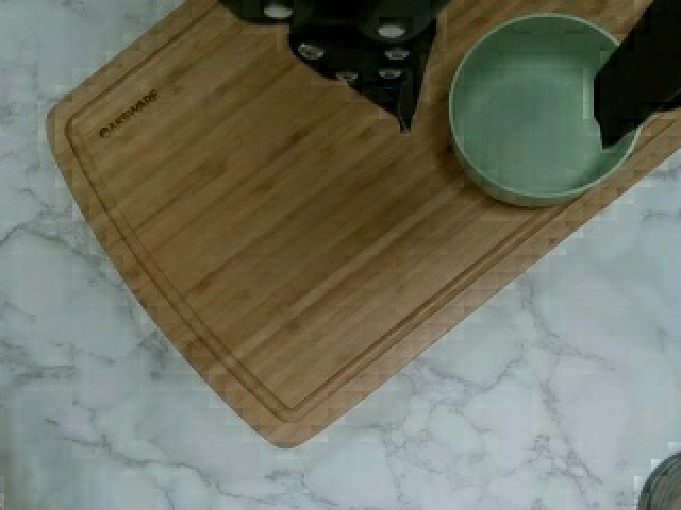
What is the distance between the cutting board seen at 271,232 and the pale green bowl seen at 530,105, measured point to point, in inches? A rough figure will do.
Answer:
8 in
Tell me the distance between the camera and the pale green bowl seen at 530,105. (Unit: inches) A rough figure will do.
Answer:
17 in
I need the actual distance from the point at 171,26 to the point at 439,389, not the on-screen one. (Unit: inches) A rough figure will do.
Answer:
12 in
